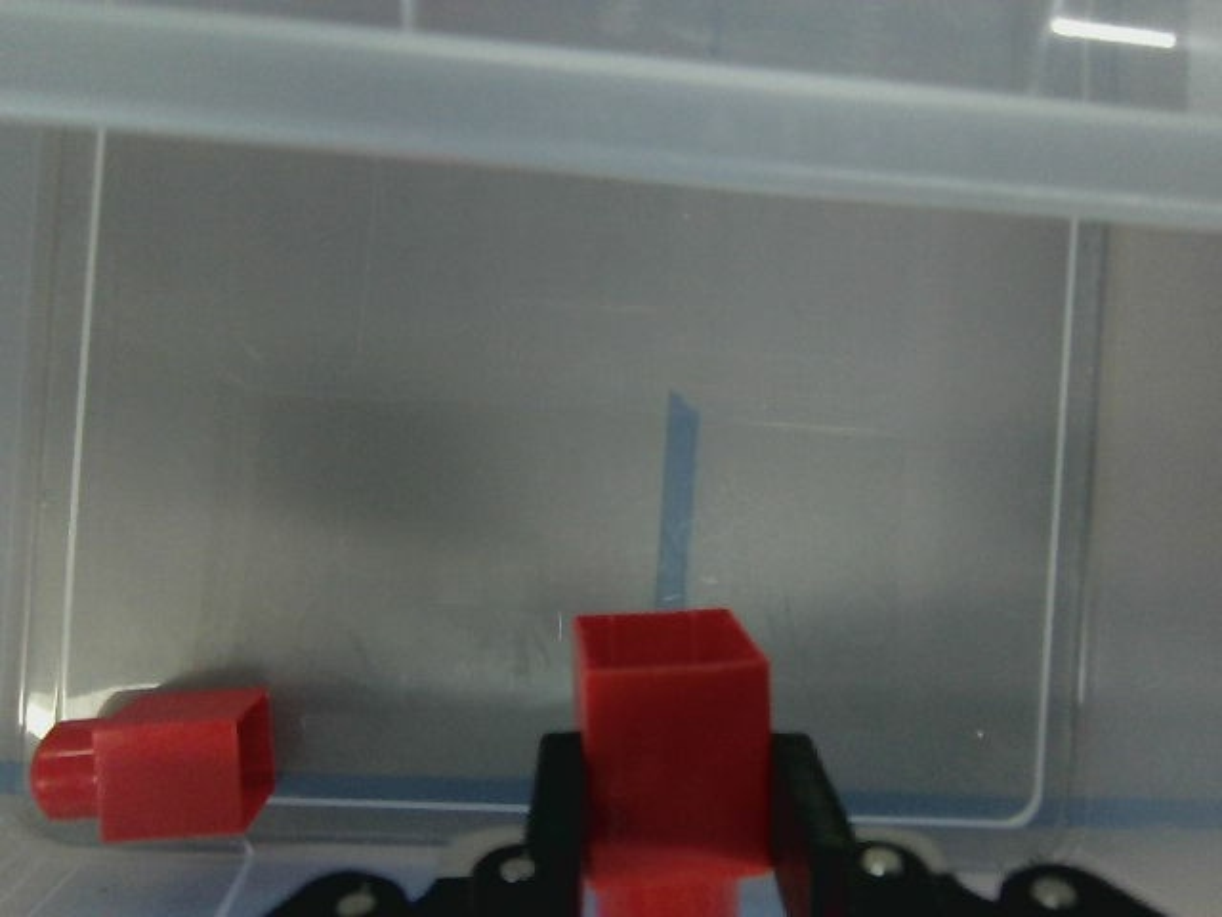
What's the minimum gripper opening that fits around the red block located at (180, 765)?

0.040 m

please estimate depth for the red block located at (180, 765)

0.233 m

